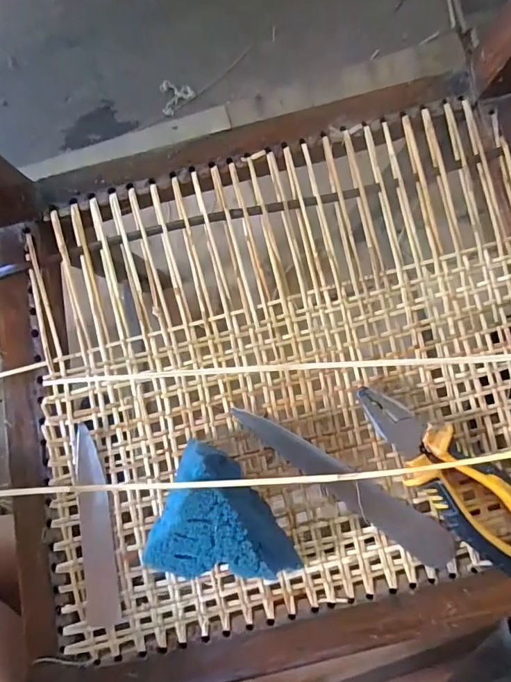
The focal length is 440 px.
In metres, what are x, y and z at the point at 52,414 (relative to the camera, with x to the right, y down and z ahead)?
(-0.150, 0.055, 0.328)

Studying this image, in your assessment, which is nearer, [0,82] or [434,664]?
[434,664]

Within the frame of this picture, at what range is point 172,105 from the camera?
0.81m

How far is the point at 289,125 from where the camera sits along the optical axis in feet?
1.14

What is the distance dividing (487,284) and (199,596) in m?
0.31

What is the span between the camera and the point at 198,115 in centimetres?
80.3

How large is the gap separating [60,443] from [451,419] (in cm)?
28.9

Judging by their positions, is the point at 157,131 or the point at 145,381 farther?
the point at 157,131

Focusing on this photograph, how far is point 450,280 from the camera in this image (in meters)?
0.34

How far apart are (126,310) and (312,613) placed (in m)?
0.26

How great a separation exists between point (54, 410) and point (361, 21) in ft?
2.85

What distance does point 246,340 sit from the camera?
1.090ft

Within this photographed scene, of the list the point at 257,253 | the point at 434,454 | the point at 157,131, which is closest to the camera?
the point at 434,454

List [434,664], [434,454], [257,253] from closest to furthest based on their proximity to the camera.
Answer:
[434,454] → [257,253] → [434,664]

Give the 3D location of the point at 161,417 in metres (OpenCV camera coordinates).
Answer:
(-0.070, 0.057, 0.328)

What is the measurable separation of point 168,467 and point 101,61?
0.81 meters

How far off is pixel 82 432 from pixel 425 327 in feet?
0.87

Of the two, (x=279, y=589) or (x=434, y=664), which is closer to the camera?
(x=279, y=589)

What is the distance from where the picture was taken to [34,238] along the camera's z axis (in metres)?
0.34

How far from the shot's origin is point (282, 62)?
81.3 cm

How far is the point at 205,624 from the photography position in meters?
0.32

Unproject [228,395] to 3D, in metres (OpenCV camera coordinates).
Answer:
(-0.020, 0.040, 0.329)

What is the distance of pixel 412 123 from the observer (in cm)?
34.4
